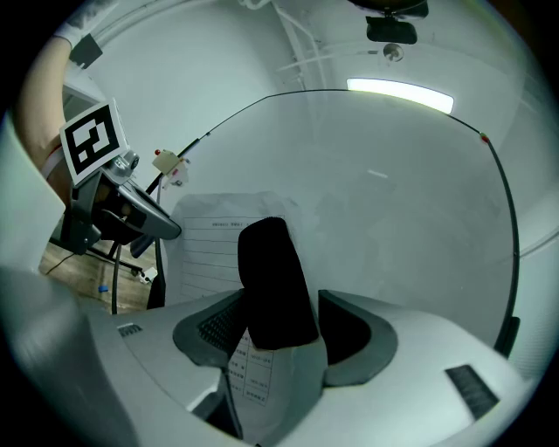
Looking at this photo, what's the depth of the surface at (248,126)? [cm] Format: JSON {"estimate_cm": 42.9}
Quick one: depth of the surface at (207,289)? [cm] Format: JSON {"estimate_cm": 14.1}
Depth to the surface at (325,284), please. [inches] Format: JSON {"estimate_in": 4.3}
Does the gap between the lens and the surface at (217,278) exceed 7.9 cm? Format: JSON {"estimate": true}
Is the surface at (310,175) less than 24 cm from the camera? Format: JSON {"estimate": true}
